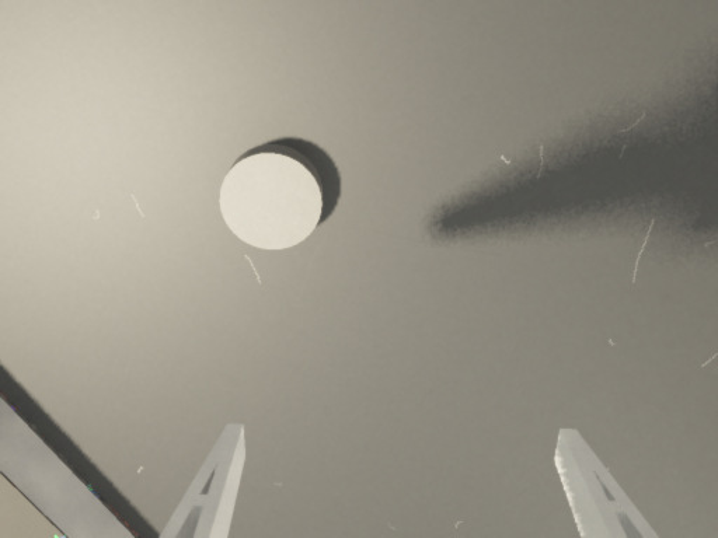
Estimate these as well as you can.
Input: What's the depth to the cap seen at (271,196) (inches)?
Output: 8.8 inches.
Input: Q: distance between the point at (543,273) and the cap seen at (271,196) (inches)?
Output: 4.3 inches.
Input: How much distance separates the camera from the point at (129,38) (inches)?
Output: 8.3 inches.
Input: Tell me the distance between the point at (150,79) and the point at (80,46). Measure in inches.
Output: 0.9 inches.
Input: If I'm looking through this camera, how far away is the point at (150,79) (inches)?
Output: 8.5 inches.
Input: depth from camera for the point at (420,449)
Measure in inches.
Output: 11.3 inches.
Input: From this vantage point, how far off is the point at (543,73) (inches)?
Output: 8.6 inches.
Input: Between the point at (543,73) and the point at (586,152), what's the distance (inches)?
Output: 1.3 inches.
